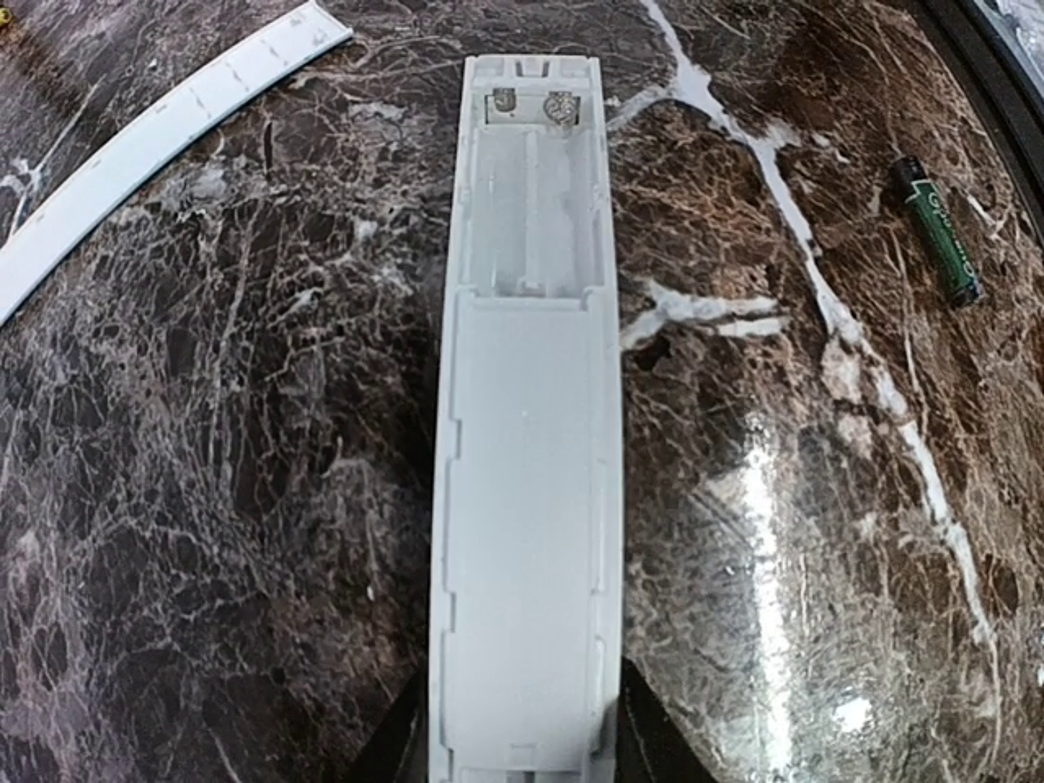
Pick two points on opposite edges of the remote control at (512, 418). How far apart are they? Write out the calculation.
True size ≈ 2.9 cm
Edges: (437, 417), (621, 421)
Size in pixels = √((621 − 437)² + (421 − 417)²) = 184 px
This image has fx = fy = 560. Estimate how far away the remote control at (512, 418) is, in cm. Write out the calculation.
Depth = focal length × true size / size in pixels = 560 × 2.9 / 184 = 8.8 cm
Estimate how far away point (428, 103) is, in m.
0.13
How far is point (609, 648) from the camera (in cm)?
7.7
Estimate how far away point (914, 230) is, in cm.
11.7
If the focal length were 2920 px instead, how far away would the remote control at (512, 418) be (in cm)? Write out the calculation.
Depth = focal length × true size / size in pixels = 2920 × 2.9 / 184 = 46.0 cm
